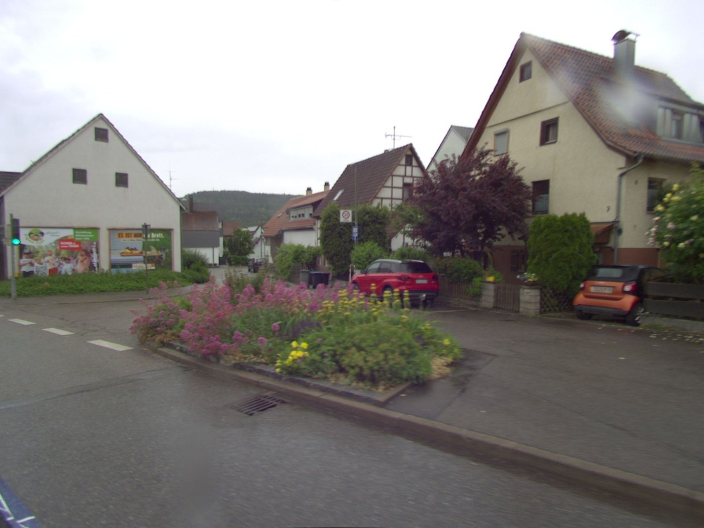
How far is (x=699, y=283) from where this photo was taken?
8.99m

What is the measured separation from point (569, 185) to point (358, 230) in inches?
371

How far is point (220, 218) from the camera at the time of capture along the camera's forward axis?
65.8 metres

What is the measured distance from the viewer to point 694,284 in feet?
29.7

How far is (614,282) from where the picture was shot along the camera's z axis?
11.3 meters

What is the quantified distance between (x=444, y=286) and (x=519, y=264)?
3.35m

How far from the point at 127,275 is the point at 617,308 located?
22.2 meters

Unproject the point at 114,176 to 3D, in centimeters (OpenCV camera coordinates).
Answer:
(-1359, -488, 2471)

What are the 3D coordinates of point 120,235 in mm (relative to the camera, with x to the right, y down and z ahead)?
(-13477, -1642, 25125)

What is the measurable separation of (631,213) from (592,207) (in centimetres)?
116

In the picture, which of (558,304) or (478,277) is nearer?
(558,304)

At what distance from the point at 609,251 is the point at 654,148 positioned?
11.0ft

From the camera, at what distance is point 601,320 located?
1123 cm

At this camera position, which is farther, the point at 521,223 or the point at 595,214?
the point at 521,223

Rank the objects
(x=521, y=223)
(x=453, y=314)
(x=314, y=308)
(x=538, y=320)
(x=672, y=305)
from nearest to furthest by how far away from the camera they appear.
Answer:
(x=314, y=308)
(x=672, y=305)
(x=538, y=320)
(x=453, y=314)
(x=521, y=223)

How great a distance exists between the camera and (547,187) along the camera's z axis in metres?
17.6

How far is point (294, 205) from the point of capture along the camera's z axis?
4329 cm

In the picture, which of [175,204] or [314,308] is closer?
[314,308]

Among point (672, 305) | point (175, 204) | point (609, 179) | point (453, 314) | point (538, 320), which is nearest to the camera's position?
point (672, 305)

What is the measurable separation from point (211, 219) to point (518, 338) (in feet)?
195

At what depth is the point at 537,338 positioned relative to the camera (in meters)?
7.89

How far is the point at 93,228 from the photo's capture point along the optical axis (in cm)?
2401

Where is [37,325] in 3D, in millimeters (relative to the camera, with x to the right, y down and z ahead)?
(-7954, 1522, 10855)
